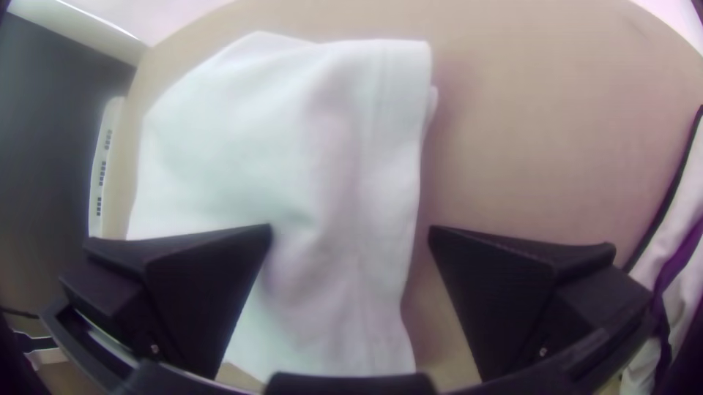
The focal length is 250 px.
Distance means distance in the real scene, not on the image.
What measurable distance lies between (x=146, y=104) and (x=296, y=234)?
445 mm

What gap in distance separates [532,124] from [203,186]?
178 mm

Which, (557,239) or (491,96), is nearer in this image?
(557,239)

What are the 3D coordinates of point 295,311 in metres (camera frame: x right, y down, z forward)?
(-0.025, 0.063, 0.095)

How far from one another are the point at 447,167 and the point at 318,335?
0.347 ft

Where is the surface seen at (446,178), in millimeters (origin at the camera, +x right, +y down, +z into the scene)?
(50, 6, 127)

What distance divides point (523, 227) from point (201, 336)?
0.471 feet

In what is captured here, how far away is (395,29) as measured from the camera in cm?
15.4

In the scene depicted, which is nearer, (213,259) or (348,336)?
(213,259)

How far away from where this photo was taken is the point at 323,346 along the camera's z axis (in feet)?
0.31

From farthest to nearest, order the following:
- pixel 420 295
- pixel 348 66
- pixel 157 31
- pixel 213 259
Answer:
1. pixel 157 31
2. pixel 420 295
3. pixel 348 66
4. pixel 213 259

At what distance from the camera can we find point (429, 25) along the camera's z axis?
0.14 m

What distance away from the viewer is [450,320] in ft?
0.37

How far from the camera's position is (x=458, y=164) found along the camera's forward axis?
126 millimetres

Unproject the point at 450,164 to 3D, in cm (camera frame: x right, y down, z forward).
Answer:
(5.3, -0.1, 12.7)

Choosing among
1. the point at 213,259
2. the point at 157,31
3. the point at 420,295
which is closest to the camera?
the point at 213,259

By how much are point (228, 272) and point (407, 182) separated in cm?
7.2

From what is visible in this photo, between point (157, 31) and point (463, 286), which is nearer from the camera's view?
point (463, 286)

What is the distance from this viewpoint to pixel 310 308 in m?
0.10

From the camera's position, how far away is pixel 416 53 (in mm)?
96

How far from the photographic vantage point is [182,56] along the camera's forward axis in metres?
0.29

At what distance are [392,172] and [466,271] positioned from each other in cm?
4.7

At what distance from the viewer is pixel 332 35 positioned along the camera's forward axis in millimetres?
175
